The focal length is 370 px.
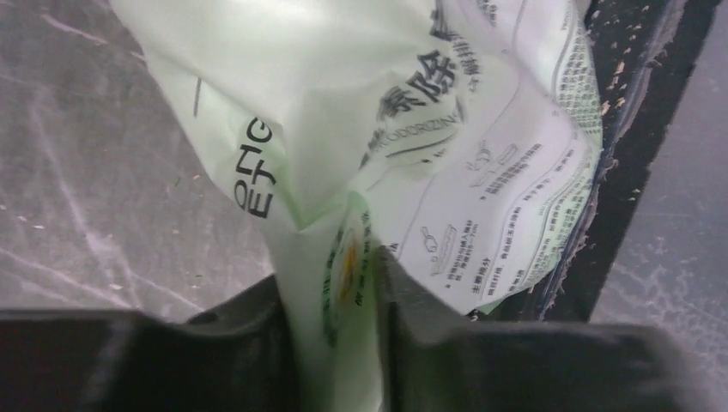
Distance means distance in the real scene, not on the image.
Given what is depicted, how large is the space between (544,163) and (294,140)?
11.3 centimetres

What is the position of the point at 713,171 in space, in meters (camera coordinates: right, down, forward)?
(0.330, -0.035, 0.345)

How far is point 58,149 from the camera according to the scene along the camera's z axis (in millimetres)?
204

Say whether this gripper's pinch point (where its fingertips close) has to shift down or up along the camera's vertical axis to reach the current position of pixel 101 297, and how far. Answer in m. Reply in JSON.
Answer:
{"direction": "down", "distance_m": 0.037}

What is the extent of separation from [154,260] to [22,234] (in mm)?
69

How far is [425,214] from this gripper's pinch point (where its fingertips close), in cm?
3.8

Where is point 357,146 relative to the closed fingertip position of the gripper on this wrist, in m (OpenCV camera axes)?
(0.004, -0.038, -0.023)

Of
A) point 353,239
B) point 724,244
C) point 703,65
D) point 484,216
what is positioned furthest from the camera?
point 724,244

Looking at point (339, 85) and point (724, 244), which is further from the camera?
point (724, 244)

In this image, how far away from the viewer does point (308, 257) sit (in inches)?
4.18

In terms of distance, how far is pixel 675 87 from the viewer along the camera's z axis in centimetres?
31.2

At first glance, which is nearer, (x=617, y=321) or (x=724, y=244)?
(x=617, y=321)

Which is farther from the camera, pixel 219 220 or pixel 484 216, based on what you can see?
pixel 219 220

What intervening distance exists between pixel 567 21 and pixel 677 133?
244 millimetres

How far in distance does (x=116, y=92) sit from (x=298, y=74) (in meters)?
0.148

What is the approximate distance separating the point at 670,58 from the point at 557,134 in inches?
9.45

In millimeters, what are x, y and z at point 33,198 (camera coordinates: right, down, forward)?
(-185, -5, 205)

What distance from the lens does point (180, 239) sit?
23.1 centimetres

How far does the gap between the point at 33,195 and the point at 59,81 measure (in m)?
0.065

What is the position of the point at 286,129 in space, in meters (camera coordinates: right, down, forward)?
(-0.024, -0.025, 0.118)

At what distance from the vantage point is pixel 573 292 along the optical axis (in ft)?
1.056

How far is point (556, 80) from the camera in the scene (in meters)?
0.169

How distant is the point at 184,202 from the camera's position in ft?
0.746

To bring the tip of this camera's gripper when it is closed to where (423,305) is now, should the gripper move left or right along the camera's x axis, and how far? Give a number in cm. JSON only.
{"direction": "right", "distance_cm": 2.0}

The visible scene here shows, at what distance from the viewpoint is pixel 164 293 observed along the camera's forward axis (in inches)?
9.22

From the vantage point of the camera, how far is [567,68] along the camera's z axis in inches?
6.66

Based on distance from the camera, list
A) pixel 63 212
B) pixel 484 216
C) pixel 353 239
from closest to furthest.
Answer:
pixel 353 239
pixel 484 216
pixel 63 212
